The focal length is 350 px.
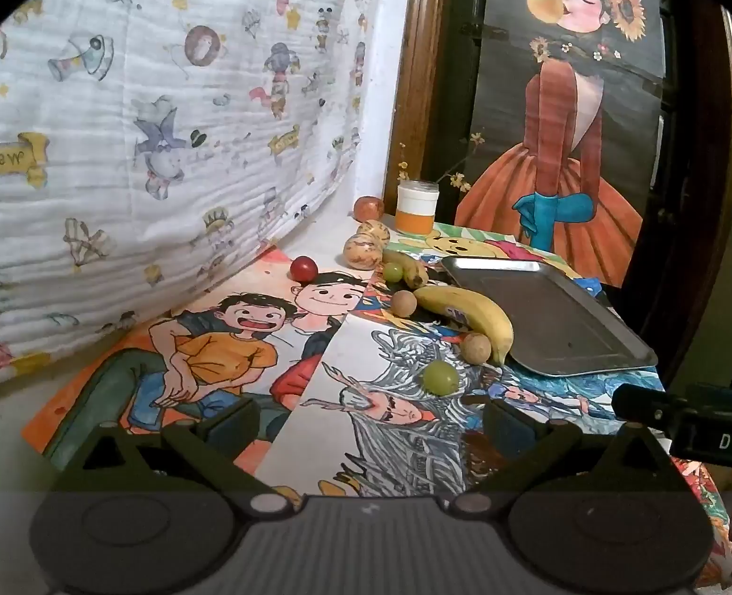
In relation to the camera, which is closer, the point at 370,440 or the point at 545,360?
the point at 370,440

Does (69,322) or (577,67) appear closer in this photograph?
(69,322)

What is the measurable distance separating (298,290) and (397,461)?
24.9 cm

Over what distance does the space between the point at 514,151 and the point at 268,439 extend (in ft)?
3.144

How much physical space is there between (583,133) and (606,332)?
2.408 feet

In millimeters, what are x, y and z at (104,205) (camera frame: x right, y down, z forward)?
(-160, -59, 165)

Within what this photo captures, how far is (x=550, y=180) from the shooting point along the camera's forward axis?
862 mm

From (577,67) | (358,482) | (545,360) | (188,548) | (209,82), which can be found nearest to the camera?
(188,548)

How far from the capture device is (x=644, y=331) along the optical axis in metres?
0.899

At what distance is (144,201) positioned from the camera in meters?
0.197

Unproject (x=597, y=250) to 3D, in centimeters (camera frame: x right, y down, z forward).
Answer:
(70.3, -15.4, 89.5)

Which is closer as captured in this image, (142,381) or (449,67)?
(142,381)

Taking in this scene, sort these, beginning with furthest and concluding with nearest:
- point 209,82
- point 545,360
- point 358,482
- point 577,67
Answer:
point 577,67 > point 545,360 > point 209,82 > point 358,482

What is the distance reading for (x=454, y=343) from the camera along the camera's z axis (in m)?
0.315

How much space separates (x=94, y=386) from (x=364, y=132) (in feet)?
2.391

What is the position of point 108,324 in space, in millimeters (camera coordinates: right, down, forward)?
(-178, 16, 194)

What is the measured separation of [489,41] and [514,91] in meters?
0.168

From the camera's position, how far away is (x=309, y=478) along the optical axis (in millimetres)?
156

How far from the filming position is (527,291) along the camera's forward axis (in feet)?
1.528

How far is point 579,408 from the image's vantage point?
0.242 meters

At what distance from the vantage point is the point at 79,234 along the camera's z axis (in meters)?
0.153

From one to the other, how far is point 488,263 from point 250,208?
1.214ft

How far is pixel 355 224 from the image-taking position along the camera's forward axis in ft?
2.310
